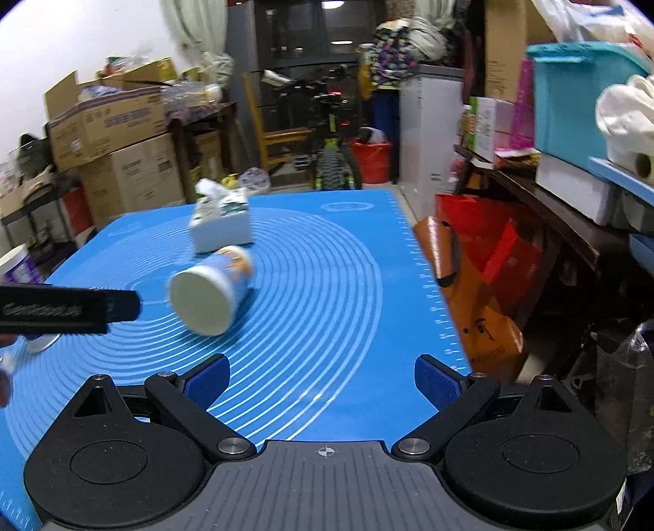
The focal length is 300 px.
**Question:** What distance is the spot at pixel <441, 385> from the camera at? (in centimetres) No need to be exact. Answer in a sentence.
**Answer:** The spot at pixel <441, 385> sits about 10 centimeters away.

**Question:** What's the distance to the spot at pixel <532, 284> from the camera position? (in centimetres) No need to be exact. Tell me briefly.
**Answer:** Maybe 58 centimeters.

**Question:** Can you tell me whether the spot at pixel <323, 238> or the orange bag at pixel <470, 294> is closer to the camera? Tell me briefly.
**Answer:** The spot at pixel <323, 238>, by the look of it.

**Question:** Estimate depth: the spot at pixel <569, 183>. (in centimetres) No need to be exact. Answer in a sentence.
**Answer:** It's 47 centimeters away.

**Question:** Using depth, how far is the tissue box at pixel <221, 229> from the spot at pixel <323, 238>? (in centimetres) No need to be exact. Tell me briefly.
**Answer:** About 15 centimeters, straight-line.

